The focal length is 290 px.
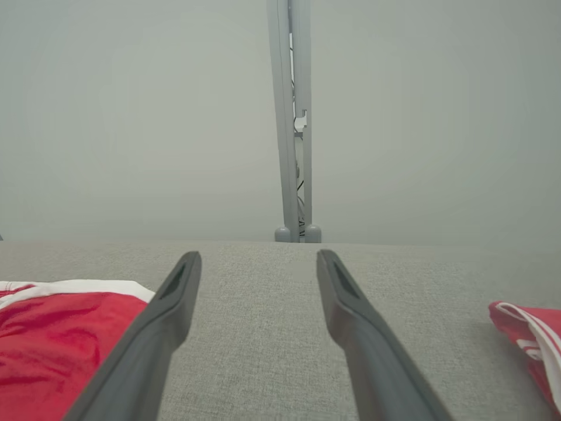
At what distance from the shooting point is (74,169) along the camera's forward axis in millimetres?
710

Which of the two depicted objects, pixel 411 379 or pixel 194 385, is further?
pixel 194 385

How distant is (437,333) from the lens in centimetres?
23.9

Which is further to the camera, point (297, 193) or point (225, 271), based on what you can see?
point (297, 193)

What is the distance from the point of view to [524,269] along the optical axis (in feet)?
1.043

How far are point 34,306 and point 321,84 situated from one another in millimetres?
562

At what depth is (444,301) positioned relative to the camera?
0.275 m

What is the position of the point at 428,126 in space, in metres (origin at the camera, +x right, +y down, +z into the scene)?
(0.279, -0.158, 0.581)

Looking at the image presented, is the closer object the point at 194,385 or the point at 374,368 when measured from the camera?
the point at 374,368

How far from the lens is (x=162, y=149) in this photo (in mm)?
661

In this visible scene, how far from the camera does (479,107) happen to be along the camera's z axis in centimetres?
55.7

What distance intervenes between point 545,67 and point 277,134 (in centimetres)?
47.2

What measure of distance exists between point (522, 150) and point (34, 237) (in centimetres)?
126.1

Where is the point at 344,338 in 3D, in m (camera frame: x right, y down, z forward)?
(0.018, 0.037, 0.082)

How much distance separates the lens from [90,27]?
0.578 meters

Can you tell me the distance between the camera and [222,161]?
2.145ft

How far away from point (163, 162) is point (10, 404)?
0.580m
